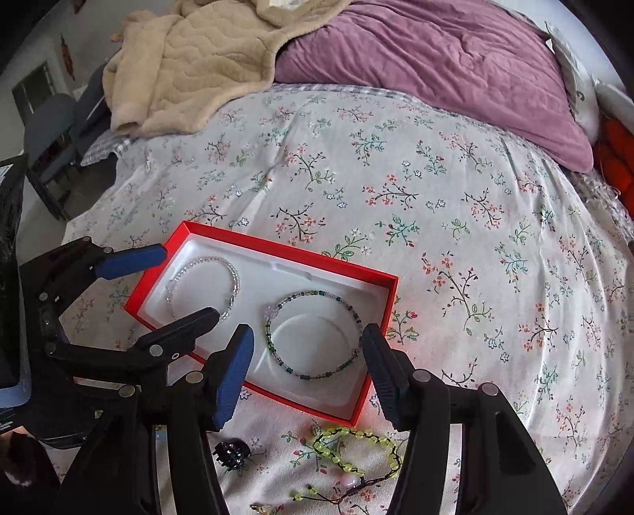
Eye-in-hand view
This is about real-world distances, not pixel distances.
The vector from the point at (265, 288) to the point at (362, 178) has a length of 176 mm.
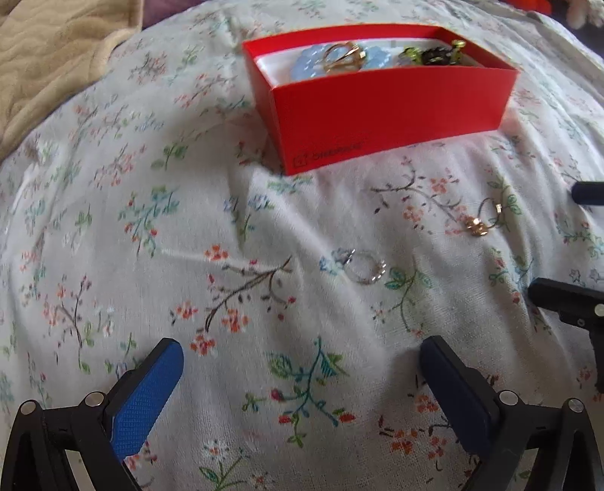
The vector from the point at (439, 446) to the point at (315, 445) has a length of 50 mm.
